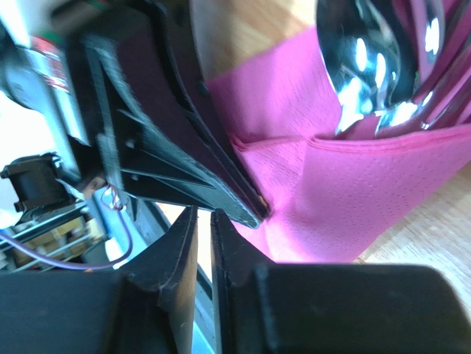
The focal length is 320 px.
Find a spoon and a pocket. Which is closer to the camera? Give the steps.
Spoon: pixel (381, 35), depth ≈ 8.1 cm
Pocket: pixel (342, 187), depth ≈ 11.9 cm
Depths: 8.1 < 11.9
Closer: spoon
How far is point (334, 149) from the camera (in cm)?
11.5
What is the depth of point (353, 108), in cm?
10.3
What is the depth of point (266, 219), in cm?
17.4
